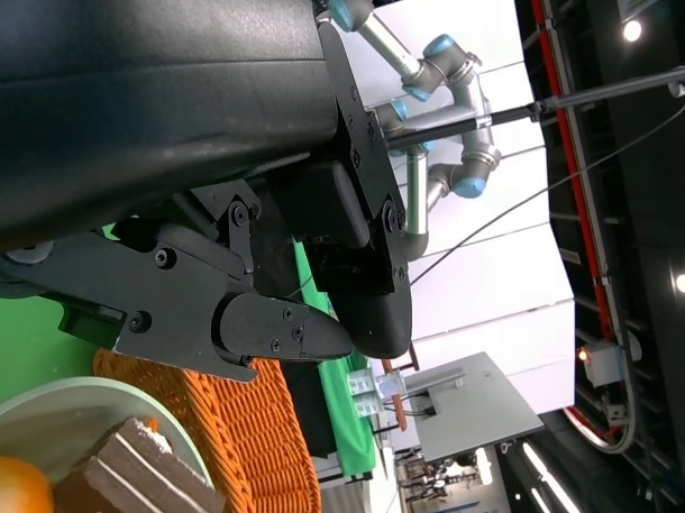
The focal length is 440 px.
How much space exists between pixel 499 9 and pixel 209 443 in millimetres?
2152

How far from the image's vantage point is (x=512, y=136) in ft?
6.668

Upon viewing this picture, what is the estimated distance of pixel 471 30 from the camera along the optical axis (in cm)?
192.3

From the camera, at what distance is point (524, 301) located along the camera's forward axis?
219.0cm

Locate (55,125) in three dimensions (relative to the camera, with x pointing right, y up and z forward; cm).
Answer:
(-4.0, 1.8, 6.0)

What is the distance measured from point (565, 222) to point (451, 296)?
13.158ft

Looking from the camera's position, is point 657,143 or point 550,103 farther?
point 657,143

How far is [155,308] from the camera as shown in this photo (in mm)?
102

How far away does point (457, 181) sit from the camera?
176.3cm

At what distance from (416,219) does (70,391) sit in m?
1.448

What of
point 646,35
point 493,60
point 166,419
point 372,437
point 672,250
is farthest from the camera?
point 672,250

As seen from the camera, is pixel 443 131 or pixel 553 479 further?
pixel 553 479

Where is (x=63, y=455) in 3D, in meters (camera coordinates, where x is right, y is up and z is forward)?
(-0.120, -0.085, 0.188)

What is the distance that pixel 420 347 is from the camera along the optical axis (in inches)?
88.70

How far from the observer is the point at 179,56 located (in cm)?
7.2

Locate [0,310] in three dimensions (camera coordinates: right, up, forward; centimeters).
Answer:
(-20.1, -3.2, 25.7)

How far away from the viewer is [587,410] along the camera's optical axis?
5509mm

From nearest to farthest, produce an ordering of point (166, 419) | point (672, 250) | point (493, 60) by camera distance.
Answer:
point (166, 419)
point (493, 60)
point (672, 250)

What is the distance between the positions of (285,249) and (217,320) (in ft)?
2.574

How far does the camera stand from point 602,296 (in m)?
4.726

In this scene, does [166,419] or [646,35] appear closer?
[166,419]

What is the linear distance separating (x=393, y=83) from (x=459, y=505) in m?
5.472

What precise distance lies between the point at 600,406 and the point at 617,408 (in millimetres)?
199
